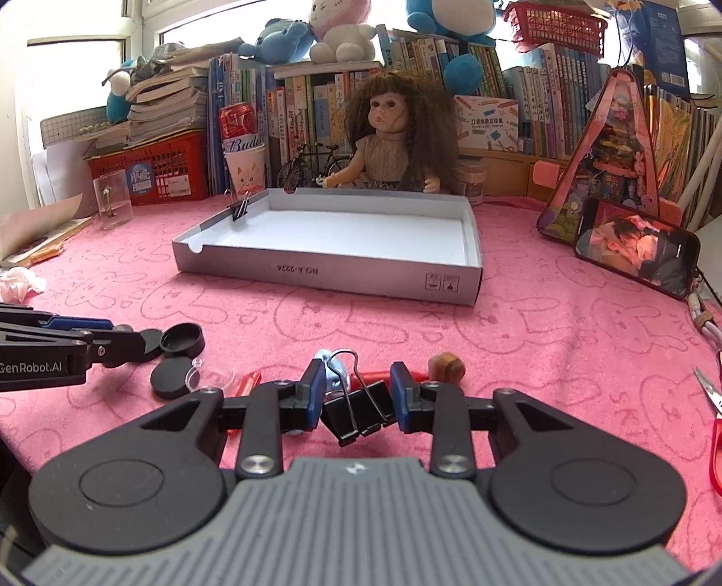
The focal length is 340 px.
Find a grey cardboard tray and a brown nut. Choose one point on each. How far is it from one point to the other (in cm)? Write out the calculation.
Grey cardboard tray: at (326, 270), depth: about 28.6 cm
Brown nut: at (447, 368), depth: about 19.0 cm
Gap across the image: about 10.1 cm
Depth gap = 28.6 - 19.0 = 9.6 cm
Total distance = sqrt(gap across the image^2 + depth gap^2) = sqrt(10.1^2 + 9.6^2) = 13.9 cm
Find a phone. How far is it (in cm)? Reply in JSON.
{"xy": [637, 253], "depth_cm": 29.7}
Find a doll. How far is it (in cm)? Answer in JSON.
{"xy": [392, 140], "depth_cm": 49.3}
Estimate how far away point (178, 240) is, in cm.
32.7
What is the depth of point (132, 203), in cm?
68.5
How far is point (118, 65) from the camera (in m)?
0.665
